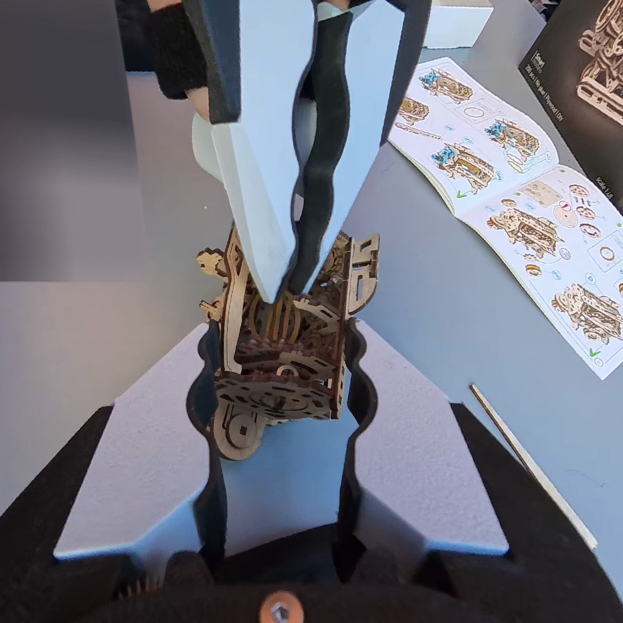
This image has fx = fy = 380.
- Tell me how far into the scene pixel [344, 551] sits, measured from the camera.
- 15.8cm, roughly.
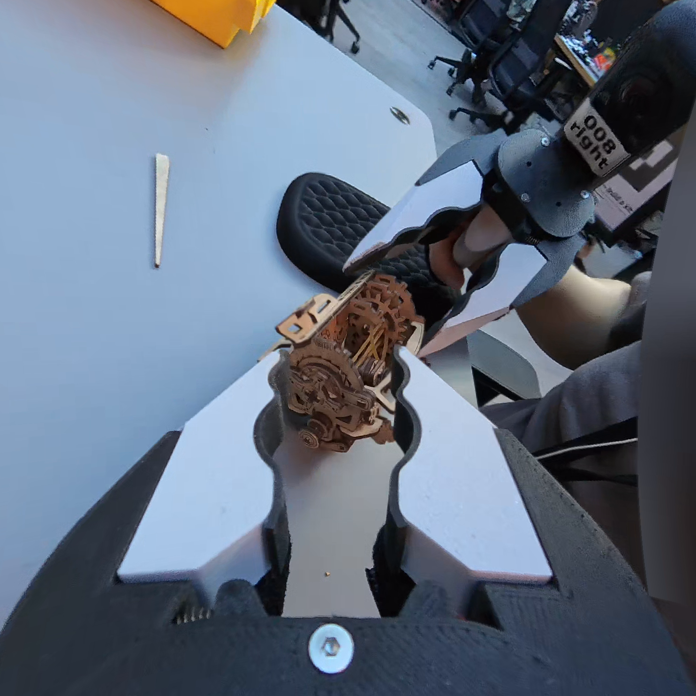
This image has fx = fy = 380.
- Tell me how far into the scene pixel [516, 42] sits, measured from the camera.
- 303.2cm, roughly.
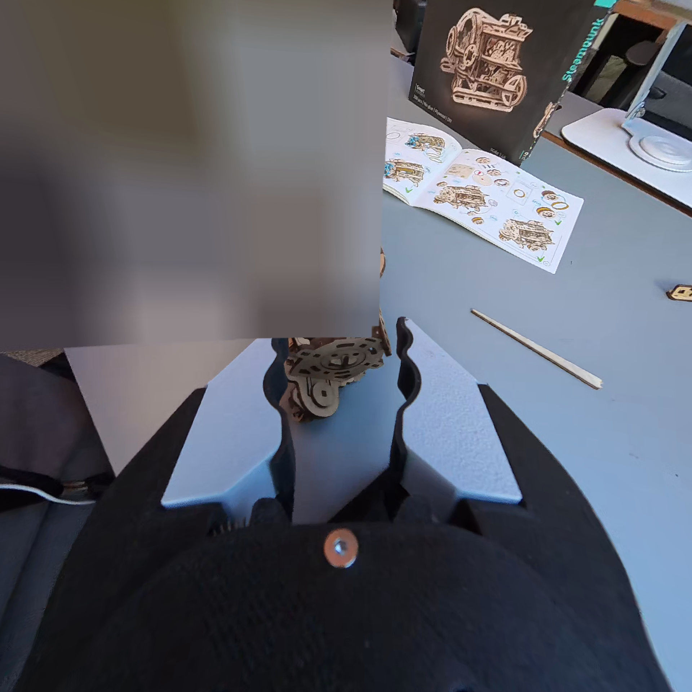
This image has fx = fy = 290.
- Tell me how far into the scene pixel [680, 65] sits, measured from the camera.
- 87.1cm, roughly.
